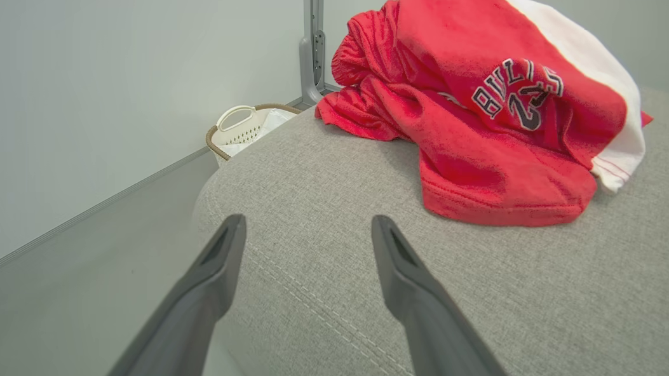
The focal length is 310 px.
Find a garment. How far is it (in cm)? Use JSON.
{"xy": [483, 115], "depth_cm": 20.2}
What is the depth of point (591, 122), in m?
0.188
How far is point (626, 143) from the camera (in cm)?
18.9
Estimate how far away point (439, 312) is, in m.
0.068
